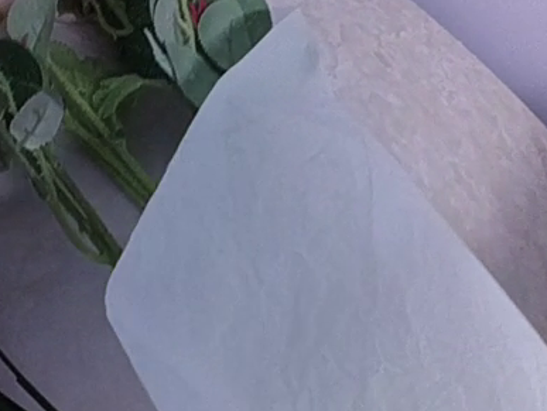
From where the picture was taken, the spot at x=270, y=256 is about 19.9 cm away.
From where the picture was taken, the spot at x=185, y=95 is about 19.9 cm away.
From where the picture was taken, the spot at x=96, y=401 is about 16.9 cm away.
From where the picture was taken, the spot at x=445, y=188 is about 34.5 cm away.
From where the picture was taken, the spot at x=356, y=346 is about 19.2 cm away.
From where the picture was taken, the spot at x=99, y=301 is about 19.2 cm away.
